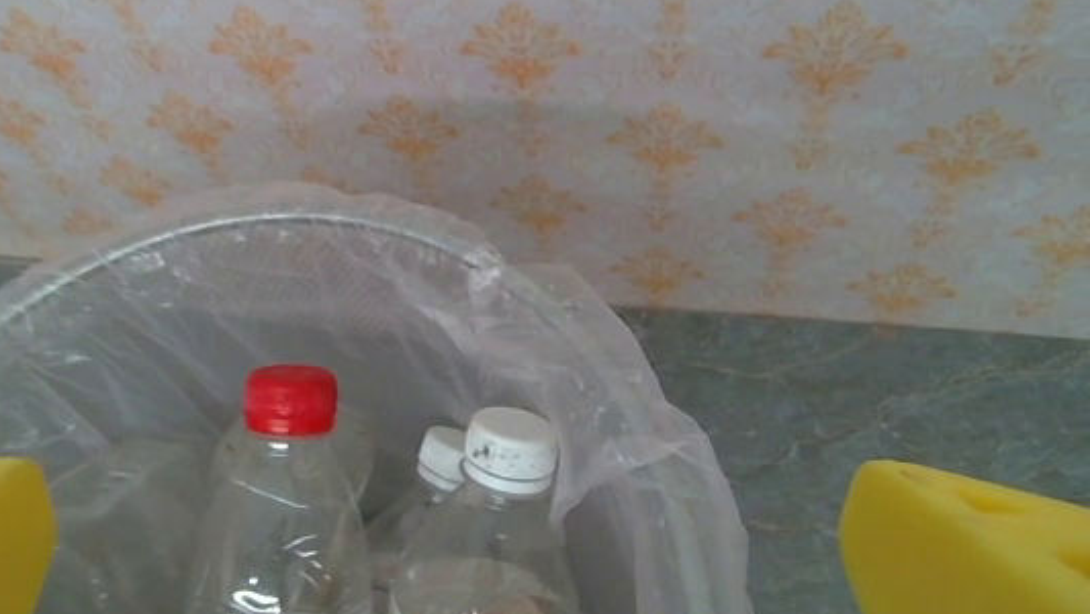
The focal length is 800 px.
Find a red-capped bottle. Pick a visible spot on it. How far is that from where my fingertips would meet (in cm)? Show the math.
Where the fingertips would meet: at (447, 496), depth: about 9.3 cm
Red-capped bottle: at (279, 612), depth: about 26.4 cm
Ahead = object depth - fingertip depth = 26.4 - 9.3 = 17.1 cm
Right of the fingertips: about -5.5 cm
Down from the fingertips: about 10.3 cm
Straight-line distance = sqrt(ahead^2 + right^2 + down^2) = sqrt(17.1^2 + (-5.5)^2 + 10.3^2) = 20.7 cm
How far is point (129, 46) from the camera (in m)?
0.452
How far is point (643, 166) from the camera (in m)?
0.442
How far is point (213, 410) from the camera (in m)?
0.338
